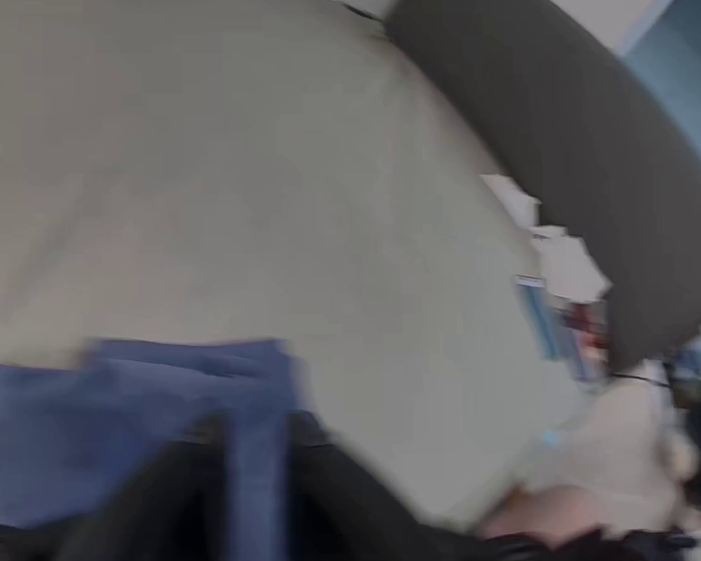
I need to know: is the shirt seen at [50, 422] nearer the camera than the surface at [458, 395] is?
yes
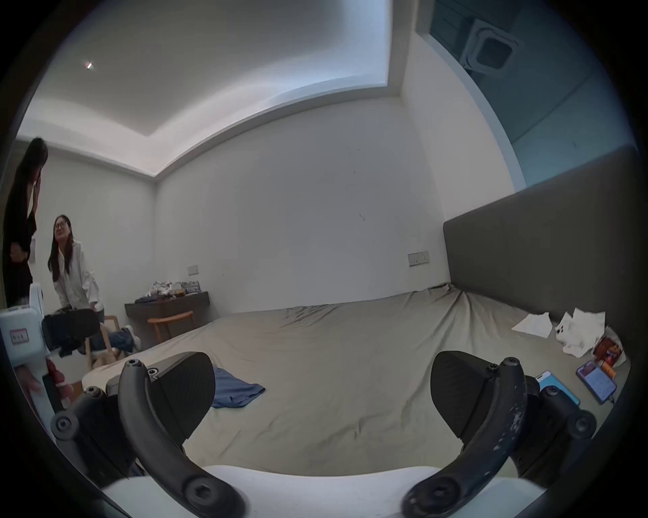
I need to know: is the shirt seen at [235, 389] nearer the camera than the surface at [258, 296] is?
yes
